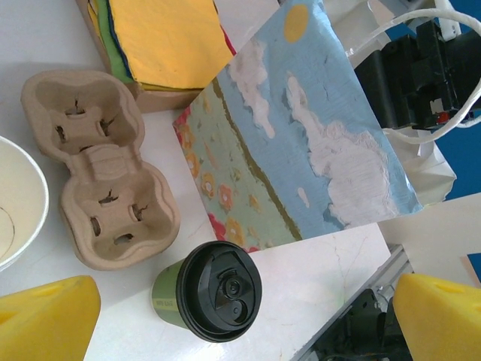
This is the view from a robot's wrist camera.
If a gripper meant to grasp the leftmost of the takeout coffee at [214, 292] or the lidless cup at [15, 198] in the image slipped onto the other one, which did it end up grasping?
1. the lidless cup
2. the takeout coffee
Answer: 2.
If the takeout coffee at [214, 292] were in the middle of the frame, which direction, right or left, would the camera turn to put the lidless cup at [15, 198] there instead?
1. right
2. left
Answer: 2.
